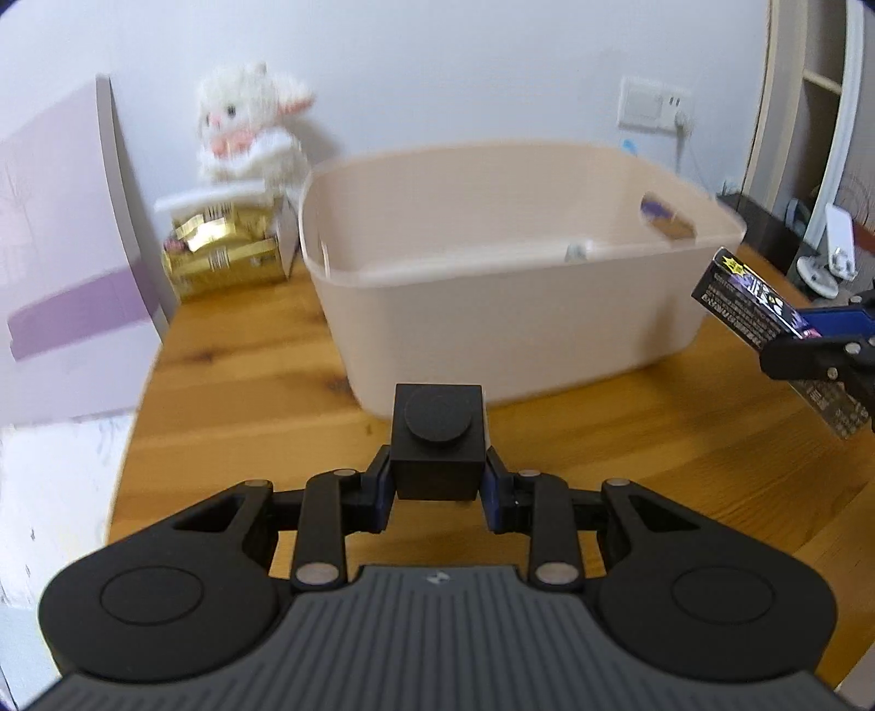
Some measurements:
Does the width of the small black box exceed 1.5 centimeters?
yes
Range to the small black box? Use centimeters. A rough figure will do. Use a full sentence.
From the lens, the small black box is about 13 centimeters away.
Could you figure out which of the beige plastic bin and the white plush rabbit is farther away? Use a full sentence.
Of the beige plastic bin and the white plush rabbit, the one with the larger depth is the white plush rabbit.
